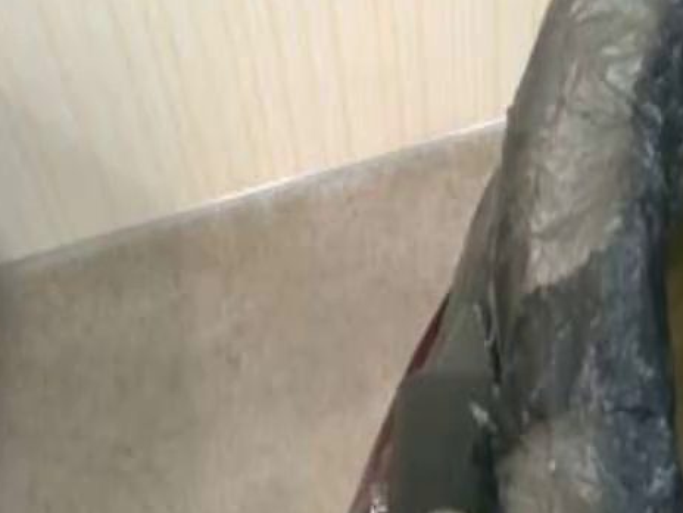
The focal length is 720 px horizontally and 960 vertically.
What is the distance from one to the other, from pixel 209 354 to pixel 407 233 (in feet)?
0.814

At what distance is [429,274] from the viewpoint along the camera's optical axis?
802 mm

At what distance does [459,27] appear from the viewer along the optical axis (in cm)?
87.4

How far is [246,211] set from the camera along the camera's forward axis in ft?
2.997

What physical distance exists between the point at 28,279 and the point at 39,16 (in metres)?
0.236

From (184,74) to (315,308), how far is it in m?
0.244

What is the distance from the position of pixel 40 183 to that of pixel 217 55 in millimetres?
230

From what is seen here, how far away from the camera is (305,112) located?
0.885 m

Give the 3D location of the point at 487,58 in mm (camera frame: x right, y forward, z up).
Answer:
(185, 899, 182)

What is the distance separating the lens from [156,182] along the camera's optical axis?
887 mm

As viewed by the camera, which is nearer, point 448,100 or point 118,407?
point 118,407

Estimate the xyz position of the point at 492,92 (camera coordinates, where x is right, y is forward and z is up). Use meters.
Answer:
(0.196, 0.922, 0.156)

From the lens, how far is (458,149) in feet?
3.064

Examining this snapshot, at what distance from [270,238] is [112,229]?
0.191 metres

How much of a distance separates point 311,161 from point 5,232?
1.178 feet

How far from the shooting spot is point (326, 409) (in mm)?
708

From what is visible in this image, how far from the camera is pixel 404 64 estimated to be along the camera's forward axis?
0.882 m

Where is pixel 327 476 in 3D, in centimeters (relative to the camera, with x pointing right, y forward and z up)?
(-1.1, 66.1, -15.3)

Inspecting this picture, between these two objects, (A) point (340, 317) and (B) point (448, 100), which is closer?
(A) point (340, 317)

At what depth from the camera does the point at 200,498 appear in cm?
66.8
